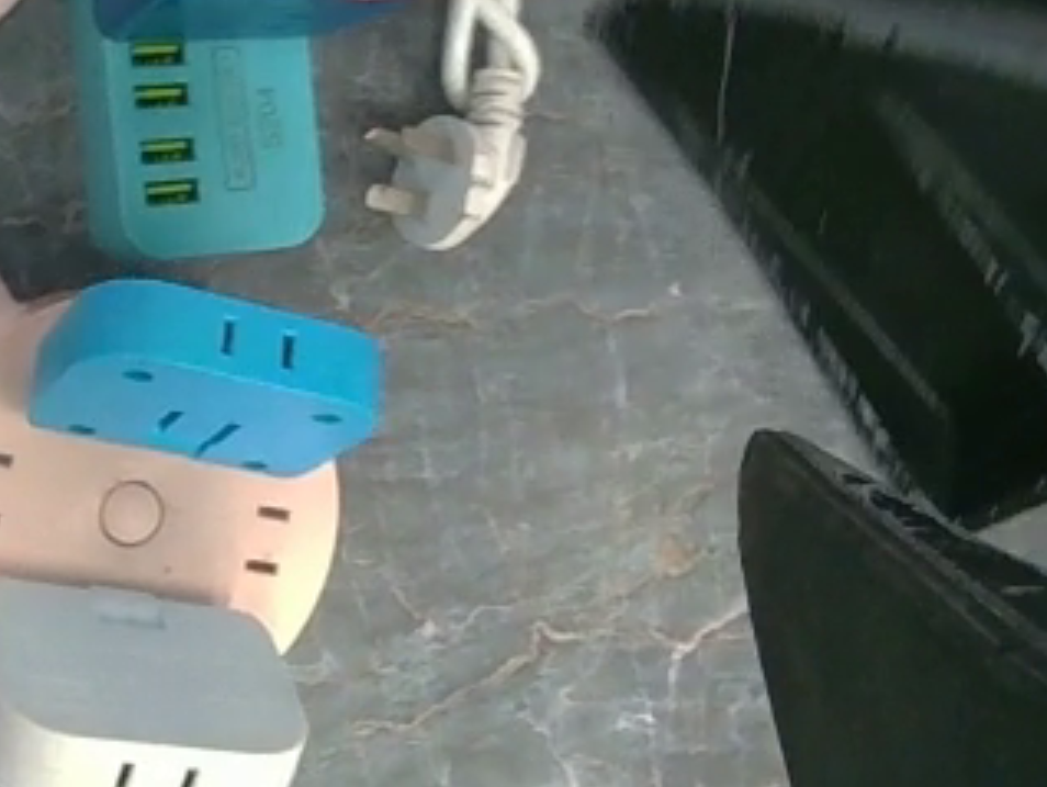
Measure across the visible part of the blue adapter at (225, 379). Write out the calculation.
Real span ≈ 6.7 cm
Edges: (40, 342), (375, 410)
Span in the image = sqrt((375 - 40)^2 + (410 - 342)^2) = 342 px
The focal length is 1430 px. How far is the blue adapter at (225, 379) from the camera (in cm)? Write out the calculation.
Depth = focal length * real span / span in the image = 1430 * 6.7 / 342 = 28.0 cm
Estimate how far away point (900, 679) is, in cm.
10.7
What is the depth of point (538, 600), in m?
0.392
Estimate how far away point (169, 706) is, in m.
0.275
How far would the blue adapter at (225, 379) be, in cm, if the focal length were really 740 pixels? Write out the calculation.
Depth = focal length * real span / span in the image = 740 * 6.7 / 342 = 14.5 cm
